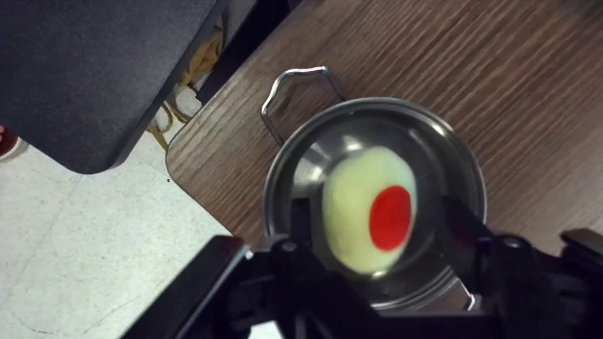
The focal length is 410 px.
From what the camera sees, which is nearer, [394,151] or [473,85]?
[394,151]

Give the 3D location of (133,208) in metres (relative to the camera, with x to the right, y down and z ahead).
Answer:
(-0.382, 0.090, 0.939)

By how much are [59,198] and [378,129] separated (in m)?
0.963

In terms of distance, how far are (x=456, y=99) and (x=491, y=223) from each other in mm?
70

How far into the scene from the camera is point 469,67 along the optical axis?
0.209 m

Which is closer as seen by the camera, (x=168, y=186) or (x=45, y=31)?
(x=45, y=31)

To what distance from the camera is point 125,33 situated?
203mm

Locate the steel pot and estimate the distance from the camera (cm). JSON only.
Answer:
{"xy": [436, 154], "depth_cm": 18.3}

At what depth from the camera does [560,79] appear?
21.0 centimetres

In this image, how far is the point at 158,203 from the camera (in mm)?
936

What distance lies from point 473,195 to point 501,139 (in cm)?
5.4

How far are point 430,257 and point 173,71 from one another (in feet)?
0.507

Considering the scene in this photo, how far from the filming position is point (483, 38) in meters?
0.207

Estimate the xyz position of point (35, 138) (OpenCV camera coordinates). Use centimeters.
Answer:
(-13.4, -1.6, 20.9)

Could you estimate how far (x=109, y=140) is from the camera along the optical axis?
0.687 ft

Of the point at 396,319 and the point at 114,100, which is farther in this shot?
the point at 114,100

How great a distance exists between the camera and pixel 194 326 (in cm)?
8.9

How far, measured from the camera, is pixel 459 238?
0.150 m
